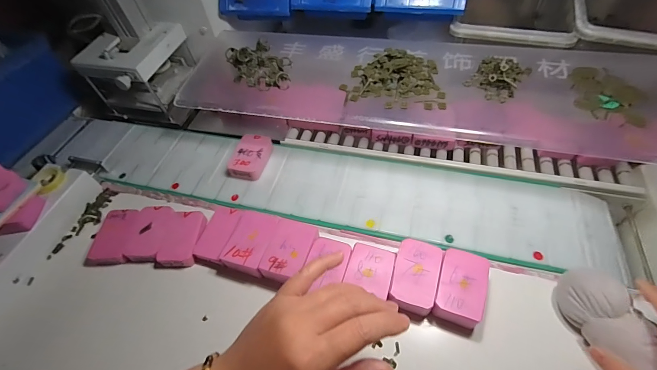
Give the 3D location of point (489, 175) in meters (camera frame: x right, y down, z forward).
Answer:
(0.222, -0.013, 0.441)

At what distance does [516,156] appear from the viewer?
460mm

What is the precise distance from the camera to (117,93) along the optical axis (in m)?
0.56

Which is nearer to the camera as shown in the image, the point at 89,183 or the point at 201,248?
the point at 201,248

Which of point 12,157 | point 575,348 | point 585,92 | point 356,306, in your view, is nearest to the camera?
point 356,306

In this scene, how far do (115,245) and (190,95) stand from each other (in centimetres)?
27.0

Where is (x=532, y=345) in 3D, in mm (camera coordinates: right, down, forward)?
(203, 160, 319)

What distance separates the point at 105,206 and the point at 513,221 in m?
0.56

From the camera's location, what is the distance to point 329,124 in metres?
0.52

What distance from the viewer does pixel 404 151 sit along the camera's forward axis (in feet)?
1.59

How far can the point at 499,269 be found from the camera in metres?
0.36

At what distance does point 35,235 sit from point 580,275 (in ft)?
2.07

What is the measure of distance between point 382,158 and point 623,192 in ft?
1.02

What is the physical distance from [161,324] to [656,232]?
2.477 feet

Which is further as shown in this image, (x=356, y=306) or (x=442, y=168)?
(x=442, y=168)

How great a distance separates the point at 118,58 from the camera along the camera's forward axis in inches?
19.84

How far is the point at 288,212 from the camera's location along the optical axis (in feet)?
1.40

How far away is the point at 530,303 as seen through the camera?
340 mm

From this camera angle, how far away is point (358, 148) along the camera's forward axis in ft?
1.63

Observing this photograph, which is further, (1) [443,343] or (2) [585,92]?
(2) [585,92]

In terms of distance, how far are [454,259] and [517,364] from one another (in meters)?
0.11

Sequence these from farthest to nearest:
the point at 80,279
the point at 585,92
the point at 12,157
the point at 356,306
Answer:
the point at 12,157 > the point at 80,279 > the point at 585,92 > the point at 356,306

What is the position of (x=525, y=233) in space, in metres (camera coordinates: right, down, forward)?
(0.233, 0.057, 0.379)
